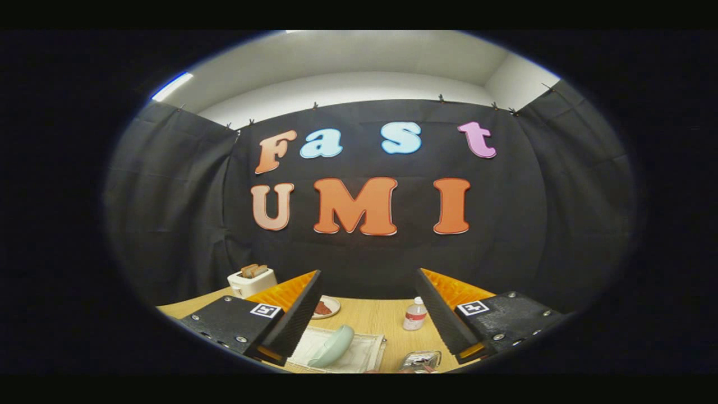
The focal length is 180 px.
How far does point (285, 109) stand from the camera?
4.066 ft

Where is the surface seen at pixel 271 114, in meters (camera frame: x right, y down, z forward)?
(-0.811, -0.953, 1.252)

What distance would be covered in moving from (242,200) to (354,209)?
69.7 centimetres

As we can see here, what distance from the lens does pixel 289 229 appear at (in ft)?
2.737

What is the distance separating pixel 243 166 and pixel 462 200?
3.982 ft

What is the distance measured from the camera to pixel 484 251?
0.670m

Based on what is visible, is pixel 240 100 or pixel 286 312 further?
pixel 240 100

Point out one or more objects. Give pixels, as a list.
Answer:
- white rack (367, 353)
- green plate (332, 346)

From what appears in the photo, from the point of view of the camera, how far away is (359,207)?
77.3cm

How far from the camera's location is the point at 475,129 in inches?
28.34

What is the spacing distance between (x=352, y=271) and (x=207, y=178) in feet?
3.445

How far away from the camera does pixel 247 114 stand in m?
1.285

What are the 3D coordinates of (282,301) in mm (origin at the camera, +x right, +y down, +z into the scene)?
(-49, 64, 90)

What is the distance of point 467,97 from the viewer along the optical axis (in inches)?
44.79

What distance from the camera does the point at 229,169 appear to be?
909mm

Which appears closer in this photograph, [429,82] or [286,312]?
[286,312]

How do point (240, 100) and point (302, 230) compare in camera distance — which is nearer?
point (302, 230)

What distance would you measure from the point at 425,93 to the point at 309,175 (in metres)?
1.225
